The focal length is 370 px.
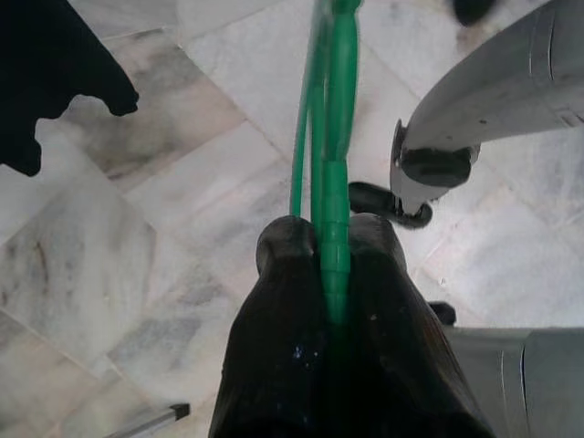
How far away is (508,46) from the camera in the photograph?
0.905 ft

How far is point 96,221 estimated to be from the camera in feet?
2.452

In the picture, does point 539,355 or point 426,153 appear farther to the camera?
point 426,153

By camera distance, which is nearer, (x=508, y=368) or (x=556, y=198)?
(x=508, y=368)

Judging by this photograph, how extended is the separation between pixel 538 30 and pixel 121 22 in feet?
2.781

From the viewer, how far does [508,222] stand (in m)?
0.768

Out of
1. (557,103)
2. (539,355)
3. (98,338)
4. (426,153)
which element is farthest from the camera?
(98,338)

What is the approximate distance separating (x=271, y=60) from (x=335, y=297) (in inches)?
32.53

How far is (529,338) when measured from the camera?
0.783 ft

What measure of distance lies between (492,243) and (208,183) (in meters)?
0.603

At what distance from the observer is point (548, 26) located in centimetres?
24.8

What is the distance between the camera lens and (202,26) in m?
0.808

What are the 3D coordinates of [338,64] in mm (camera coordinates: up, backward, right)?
(30, -69, 8)

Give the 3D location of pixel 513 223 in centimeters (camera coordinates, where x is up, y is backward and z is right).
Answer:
(-0.1, -76.9, 46.5)

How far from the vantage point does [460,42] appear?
0.828 m

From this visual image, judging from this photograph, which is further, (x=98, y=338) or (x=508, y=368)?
(x=98, y=338)

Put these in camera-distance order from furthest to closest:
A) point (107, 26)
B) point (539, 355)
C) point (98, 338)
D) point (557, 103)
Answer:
point (107, 26) > point (98, 338) > point (557, 103) > point (539, 355)

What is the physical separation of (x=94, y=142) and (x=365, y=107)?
1.919 ft

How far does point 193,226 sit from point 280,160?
0.227 metres

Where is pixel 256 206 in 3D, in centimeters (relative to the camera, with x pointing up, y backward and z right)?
(3.3, -76.0, -7.6)

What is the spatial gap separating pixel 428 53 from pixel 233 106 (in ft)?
1.498

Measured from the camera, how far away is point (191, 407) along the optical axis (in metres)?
0.715

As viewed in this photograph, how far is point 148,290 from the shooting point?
73.4 cm
